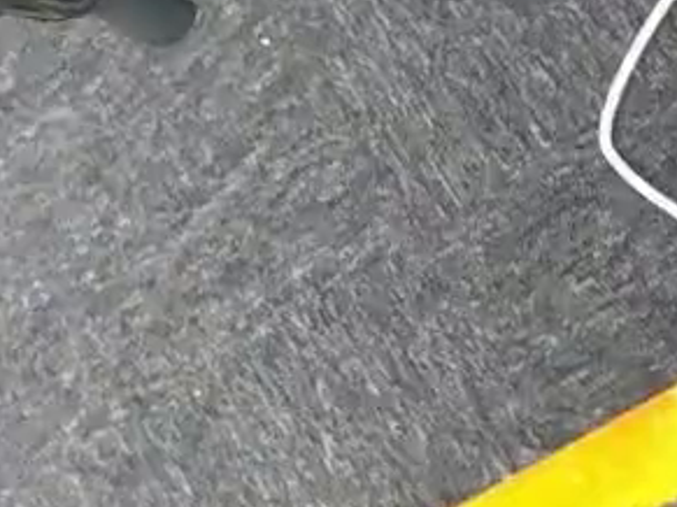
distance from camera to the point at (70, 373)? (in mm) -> 666 mm
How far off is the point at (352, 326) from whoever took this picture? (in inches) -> 23.9 in
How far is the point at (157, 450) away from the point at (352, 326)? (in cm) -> 15.3 cm
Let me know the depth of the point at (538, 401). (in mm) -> 567 mm
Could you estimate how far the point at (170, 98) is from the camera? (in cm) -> 66.9 cm
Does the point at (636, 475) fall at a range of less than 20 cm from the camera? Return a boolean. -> False
